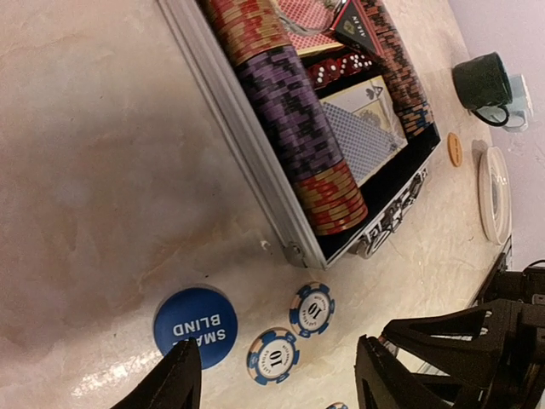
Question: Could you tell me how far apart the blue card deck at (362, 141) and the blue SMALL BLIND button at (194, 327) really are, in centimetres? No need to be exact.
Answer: 16

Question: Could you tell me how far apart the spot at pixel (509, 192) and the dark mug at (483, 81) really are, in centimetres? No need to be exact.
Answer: 28

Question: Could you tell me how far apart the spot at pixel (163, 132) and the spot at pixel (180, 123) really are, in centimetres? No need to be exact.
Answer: 1

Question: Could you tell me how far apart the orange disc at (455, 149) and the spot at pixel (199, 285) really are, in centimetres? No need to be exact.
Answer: 38

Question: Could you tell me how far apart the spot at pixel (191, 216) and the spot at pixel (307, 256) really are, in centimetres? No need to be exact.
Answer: 7

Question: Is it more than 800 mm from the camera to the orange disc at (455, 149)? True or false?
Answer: false

